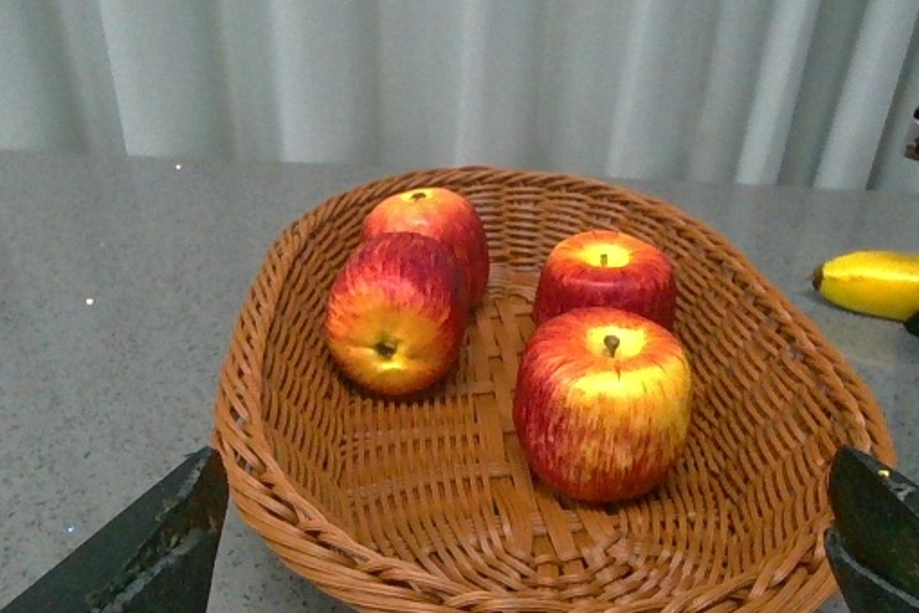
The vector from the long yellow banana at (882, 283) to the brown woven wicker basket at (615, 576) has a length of 0.309 m.
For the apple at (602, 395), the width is 0.066 m.
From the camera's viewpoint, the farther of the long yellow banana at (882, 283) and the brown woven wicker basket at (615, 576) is the long yellow banana.
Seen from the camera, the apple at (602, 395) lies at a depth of 0.252 m.
